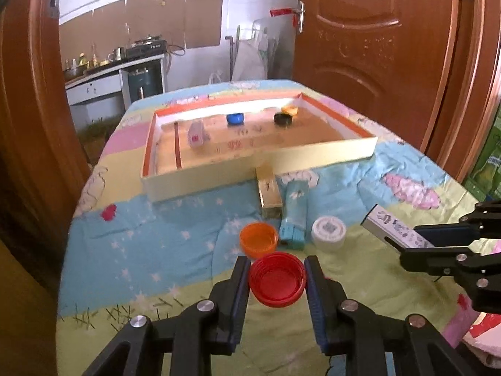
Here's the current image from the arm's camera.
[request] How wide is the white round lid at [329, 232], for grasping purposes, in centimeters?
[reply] 2.9 centimeters
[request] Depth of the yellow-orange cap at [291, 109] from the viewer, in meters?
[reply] 0.394 meters
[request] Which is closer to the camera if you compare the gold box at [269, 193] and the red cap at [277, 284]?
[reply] the red cap
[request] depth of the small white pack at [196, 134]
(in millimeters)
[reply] 280 millimeters
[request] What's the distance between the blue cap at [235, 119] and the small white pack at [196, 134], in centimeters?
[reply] 9.3 centimeters
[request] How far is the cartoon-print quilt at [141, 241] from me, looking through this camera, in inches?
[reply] 6.8 inches
